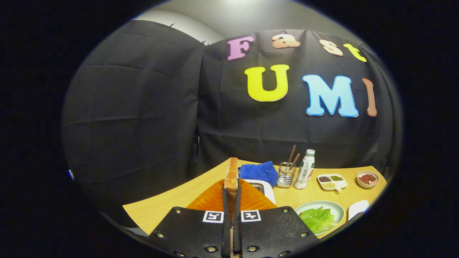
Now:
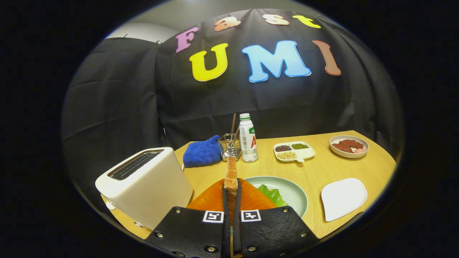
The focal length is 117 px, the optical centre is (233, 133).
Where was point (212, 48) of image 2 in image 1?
[272, 67]
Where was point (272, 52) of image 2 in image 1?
[330, 87]
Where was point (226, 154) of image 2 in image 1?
[280, 180]
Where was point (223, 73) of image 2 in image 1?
[282, 98]
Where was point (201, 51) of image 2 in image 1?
[258, 67]
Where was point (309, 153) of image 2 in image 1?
[343, 184]
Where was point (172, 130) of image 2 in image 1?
[210, 141]
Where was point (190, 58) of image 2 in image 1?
[245, 71]
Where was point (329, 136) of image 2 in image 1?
[356, 171]
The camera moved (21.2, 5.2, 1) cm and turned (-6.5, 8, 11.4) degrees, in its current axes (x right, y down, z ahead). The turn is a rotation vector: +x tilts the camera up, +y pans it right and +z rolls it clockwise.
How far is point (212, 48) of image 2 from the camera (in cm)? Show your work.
Same point in image 1: (272, 67)
Lens distortion: too large to triangulate
Depth by eye ~ 60.7 cm
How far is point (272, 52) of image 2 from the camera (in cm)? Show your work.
Same point in image 1: (330, 87)
Lens distortion: too large to triangulate
Depth by eye ~ 48.7 cm
